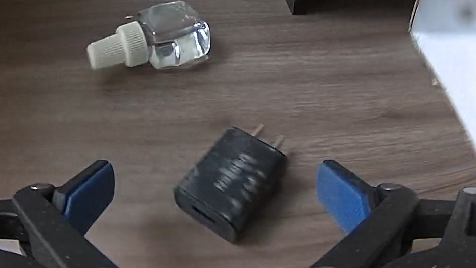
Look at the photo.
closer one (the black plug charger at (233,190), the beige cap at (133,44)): black plug charger
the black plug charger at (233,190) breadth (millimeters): 34
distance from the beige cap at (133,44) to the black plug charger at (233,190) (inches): 4.4
